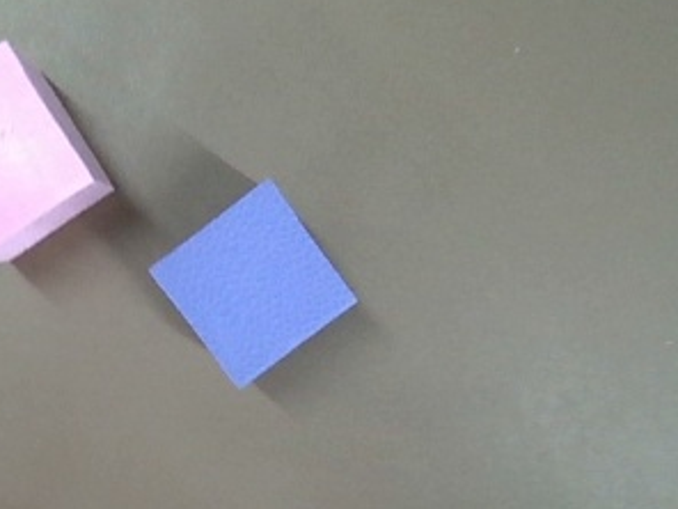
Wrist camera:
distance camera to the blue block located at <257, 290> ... 354 mm
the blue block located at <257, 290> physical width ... 58 mm
